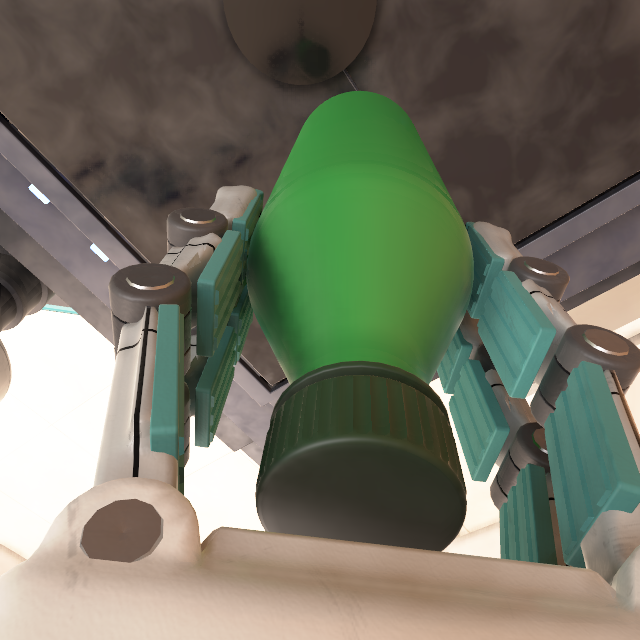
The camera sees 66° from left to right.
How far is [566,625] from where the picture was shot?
0.154 ft

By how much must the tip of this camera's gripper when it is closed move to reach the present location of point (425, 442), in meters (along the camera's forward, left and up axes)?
(-0.079, -0.005, -0.023)

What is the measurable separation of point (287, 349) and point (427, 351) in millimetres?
29

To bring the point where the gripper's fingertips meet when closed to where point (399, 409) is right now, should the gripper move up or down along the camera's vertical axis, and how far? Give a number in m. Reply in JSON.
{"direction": "down", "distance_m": 0.019}

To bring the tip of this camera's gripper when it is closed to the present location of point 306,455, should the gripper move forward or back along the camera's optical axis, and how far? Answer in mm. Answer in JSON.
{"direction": "back", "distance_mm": 80}

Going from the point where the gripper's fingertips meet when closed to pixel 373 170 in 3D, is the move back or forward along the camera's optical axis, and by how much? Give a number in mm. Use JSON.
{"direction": "back", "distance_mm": 27}

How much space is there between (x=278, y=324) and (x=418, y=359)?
3.2 centimetres

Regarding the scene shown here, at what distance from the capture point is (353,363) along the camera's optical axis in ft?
0.26

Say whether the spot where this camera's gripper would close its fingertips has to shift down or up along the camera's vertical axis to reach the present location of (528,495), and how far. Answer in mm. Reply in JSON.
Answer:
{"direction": "down", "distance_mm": 42}

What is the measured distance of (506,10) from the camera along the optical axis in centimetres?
39.3

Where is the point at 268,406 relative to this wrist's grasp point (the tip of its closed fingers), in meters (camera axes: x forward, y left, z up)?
(0.505, 0.078, -0.120)

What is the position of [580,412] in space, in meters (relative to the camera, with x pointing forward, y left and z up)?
(0.085, -0.045, -0.016)

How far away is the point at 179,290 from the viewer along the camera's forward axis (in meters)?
0.09

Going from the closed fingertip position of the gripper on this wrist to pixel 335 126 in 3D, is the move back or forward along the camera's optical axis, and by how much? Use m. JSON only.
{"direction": "forward", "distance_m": 0.022}

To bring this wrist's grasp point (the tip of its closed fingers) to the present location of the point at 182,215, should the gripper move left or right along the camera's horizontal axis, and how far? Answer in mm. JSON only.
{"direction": "left", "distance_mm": 44}

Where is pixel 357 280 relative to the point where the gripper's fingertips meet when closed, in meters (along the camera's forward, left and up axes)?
(-0.048, 0.003, 0.002)

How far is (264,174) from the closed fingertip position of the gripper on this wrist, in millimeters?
351

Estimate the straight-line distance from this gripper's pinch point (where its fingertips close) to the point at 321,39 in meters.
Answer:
0.33

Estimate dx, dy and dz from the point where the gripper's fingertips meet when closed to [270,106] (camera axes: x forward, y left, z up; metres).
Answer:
(0.288, 0.054, 0.183)

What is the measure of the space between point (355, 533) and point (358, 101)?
0.605 feet
